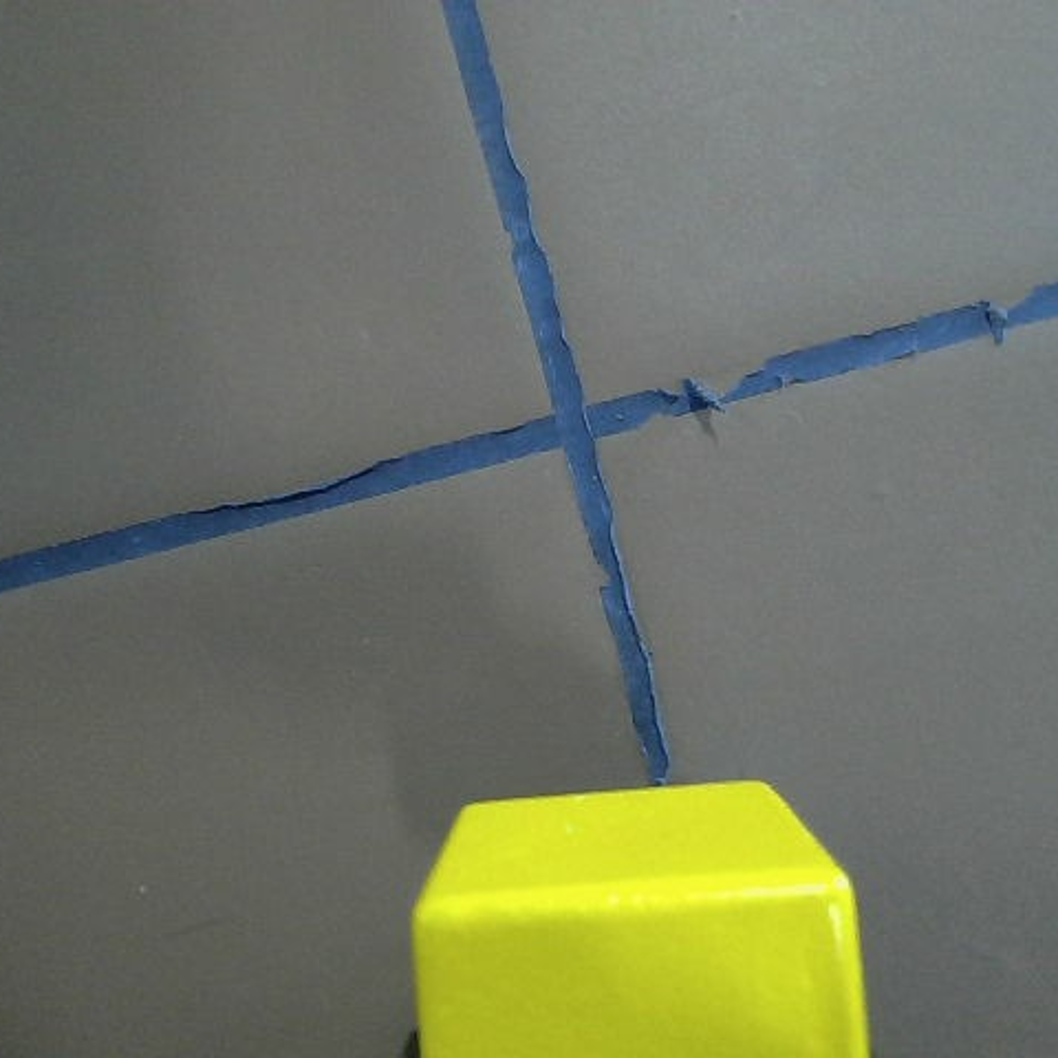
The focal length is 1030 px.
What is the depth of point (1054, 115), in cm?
30.2
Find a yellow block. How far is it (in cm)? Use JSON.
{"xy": [671, 920], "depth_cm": 12.0}
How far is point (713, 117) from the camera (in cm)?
30.8
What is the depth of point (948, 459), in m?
0.30
